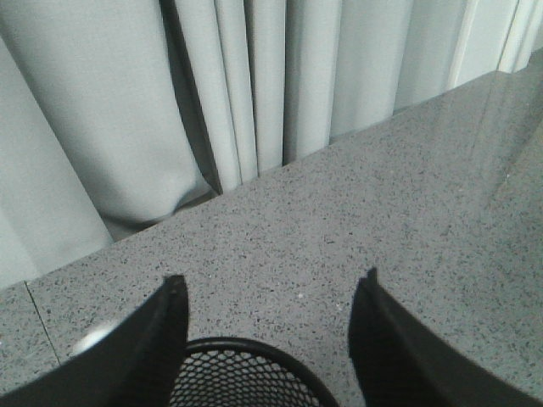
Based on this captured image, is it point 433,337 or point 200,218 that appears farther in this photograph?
point 200,218

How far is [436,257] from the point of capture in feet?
1.043

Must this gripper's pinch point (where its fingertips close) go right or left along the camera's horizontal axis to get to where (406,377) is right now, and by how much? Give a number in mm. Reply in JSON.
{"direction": "right", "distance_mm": 24}

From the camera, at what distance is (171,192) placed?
0.398 m

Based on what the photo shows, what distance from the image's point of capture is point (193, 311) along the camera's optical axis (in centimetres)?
28.2

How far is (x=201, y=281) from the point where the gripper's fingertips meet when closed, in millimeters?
197

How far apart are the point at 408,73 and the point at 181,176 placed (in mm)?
330

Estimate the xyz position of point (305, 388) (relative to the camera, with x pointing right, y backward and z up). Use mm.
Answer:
(12, -151, -72)

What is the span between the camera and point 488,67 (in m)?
0.609

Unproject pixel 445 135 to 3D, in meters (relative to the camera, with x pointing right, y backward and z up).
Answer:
(0.194, -0.471, 0.058)

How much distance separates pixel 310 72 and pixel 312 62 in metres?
0.011

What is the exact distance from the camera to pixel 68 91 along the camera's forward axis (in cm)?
30.0

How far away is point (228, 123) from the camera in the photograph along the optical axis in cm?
36.4

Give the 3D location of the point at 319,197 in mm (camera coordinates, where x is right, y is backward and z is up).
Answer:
(43, -382, -10)

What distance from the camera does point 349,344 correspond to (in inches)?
4.46

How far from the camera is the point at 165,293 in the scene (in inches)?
3.83

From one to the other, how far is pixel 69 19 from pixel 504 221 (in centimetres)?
36.1

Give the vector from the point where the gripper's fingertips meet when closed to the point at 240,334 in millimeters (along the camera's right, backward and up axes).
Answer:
(-20, -150, -61)

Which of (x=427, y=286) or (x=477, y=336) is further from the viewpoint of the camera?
(x=427, y=286)

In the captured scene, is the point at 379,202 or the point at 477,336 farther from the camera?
the point at 379,202

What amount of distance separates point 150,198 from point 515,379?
0.307 metres

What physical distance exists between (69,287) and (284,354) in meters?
0.208

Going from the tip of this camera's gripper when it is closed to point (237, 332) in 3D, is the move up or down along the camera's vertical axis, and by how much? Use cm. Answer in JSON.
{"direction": "down", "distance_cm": 6.0}

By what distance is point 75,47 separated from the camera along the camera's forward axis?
288 millimetres

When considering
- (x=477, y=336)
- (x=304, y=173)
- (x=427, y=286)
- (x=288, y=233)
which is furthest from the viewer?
(x=304, y=173)

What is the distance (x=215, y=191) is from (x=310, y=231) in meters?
0.125

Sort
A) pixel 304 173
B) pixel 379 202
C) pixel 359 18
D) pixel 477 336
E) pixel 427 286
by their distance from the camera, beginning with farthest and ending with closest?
pixel 359 18, pixel 304 173, pixel 379 202, pixel 427 286, pixel 477 336
